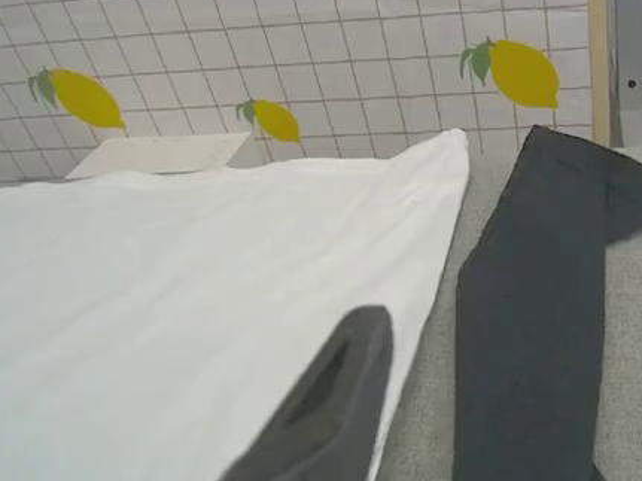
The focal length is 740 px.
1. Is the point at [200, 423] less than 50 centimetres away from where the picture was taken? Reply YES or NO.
YES
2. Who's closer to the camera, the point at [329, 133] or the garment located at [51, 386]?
the garment located at [51, 386]
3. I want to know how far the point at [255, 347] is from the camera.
31.5 centimetres
